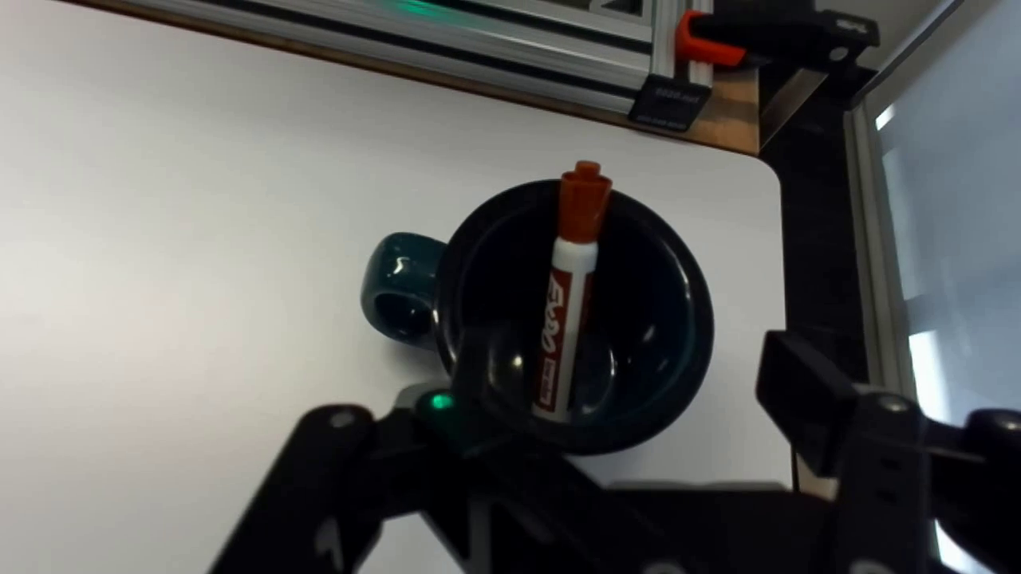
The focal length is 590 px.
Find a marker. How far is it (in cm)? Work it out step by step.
Pixel: (586, 186)
Endpoints: (548, 287), (589, 294)
Size in the image = sqrt((589 - 548)**2 + (294 - 287)**2) = 42 px
True size ~ 1.6 cm
Distance from the camera = focal length * true size / size in the image = 590 * 1.6 / 42 = 22.5 cm
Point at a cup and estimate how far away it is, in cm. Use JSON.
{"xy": [455, 293], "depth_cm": 19.8}
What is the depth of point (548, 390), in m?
0.246
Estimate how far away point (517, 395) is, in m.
0.266
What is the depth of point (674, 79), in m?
0.328
